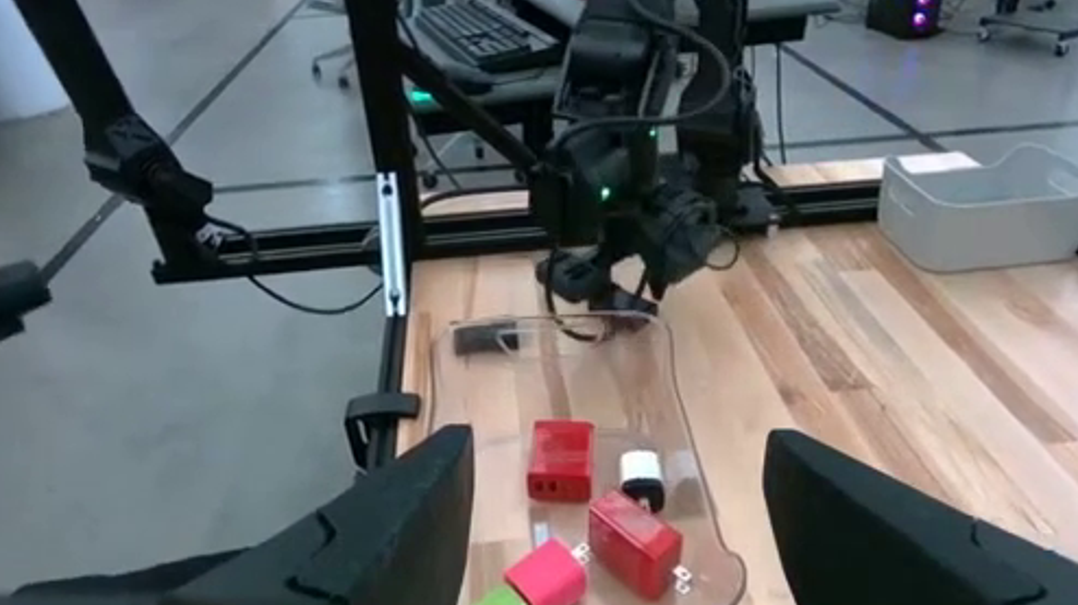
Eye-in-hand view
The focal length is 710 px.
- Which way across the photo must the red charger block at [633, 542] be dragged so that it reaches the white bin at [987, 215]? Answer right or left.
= right
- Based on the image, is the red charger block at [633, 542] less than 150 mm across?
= Yes
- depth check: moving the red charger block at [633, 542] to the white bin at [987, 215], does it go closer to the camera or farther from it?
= farther
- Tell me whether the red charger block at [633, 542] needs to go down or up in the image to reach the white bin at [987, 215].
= up
